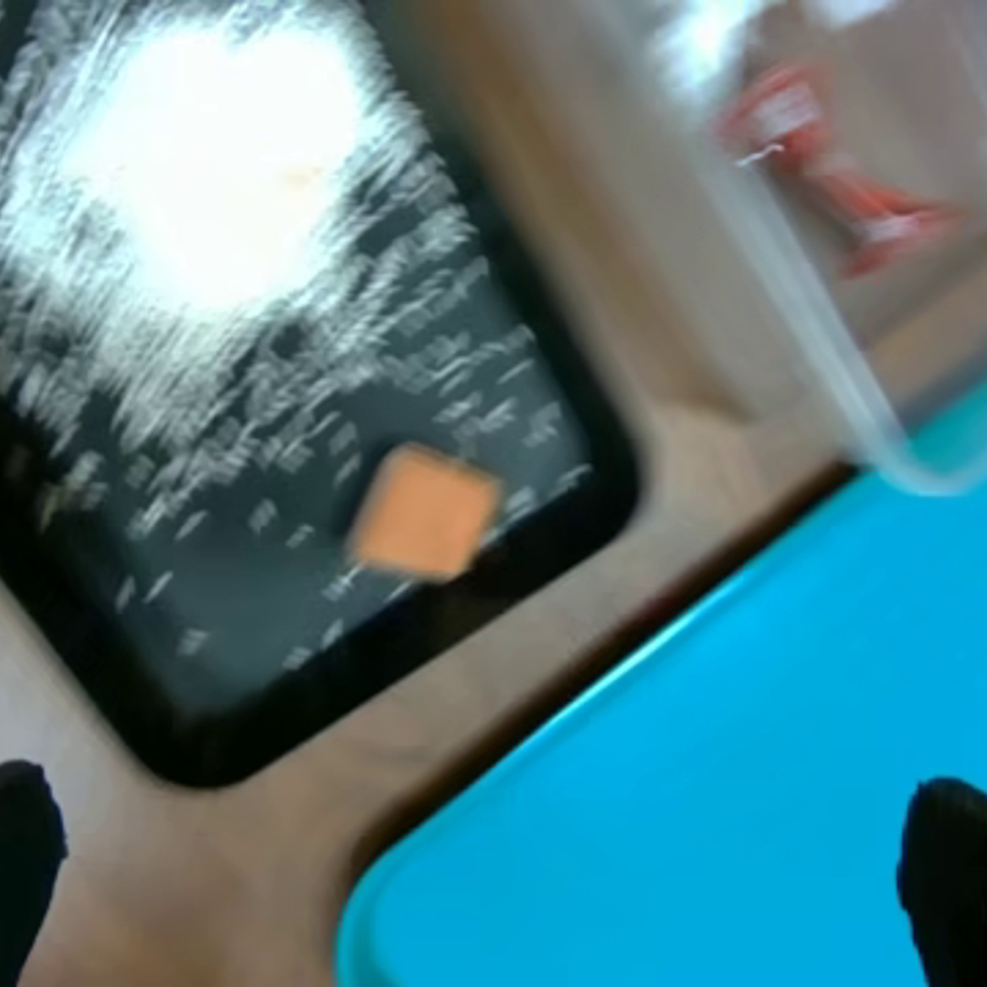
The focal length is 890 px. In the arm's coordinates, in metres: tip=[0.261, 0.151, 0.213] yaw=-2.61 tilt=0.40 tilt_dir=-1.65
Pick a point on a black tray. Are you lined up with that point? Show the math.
Black tray: at (215, 703)
Where the gripper would land: (329, 515)
Offset right in the image ≈ -0.040 m
Offset up in the image ≈ -0.064 m
Image right, in the arm's axes = (cos(yaw), sin(yaw)) = (cos(-2.61), sin(-2.61)) = (-0.862, -0.507)
Image up, in the arm's axes = (-sin(yaw), cos(yaw)) = (0.507, -0.862)
Move = offset right × image right + offset up × image up = -0.040 × (-0.862, -0.507) + (-0.064) × (0.507, -0.862) = (0.002, 0.075) m
New position = tip + move = (0.261, 0.151) + (0.002, 0.075) = (0.263, 0.226) m
Length of the move = √(0.002² + 0.075²) = 0.075 m
Lined up (within 0.02 m)? 0.075 ≥ 0.02, so no
